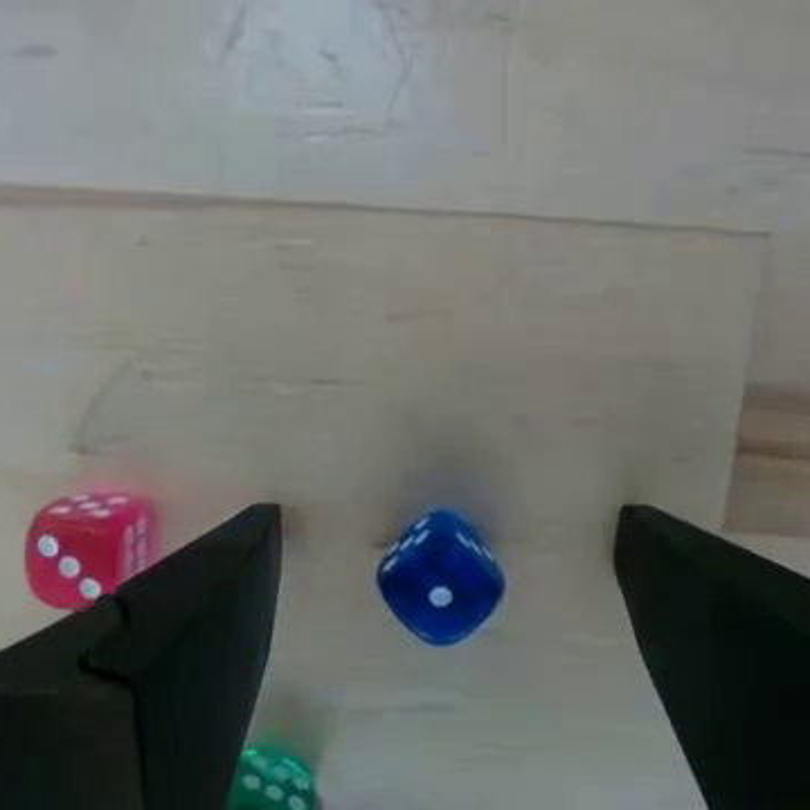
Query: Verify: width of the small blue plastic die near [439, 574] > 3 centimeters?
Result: no
